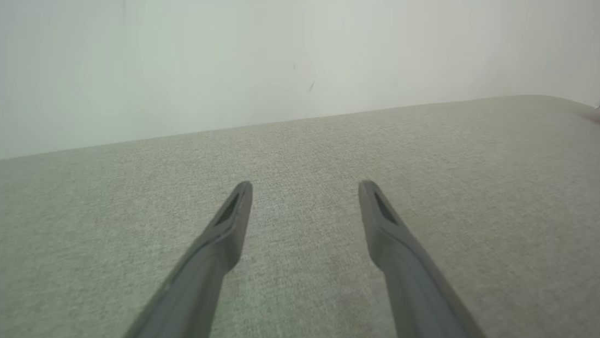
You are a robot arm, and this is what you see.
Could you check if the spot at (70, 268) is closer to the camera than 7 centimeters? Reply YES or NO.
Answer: NO
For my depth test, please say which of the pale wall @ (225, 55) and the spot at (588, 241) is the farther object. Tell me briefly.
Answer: The pale wall @ (225, 55) is deeper.
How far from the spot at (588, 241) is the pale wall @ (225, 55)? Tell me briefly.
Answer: roughly 46.3 centimeters
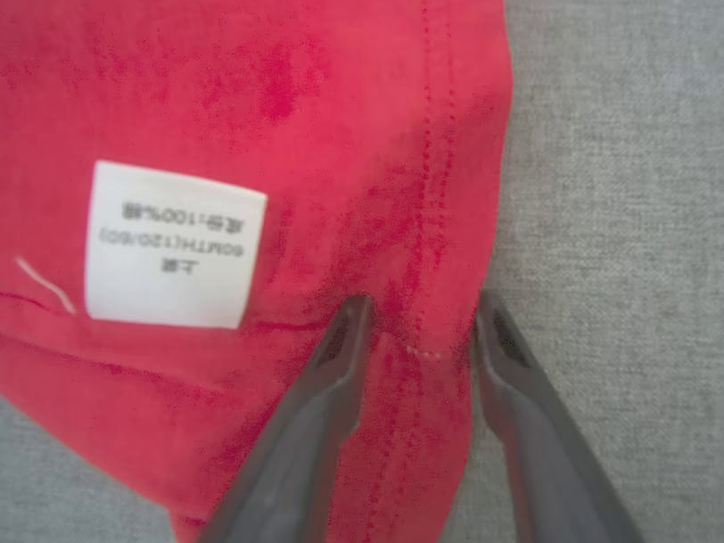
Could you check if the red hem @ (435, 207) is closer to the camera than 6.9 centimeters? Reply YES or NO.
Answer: NO
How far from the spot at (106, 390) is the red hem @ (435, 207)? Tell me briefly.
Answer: roughly 9.0 centimeters
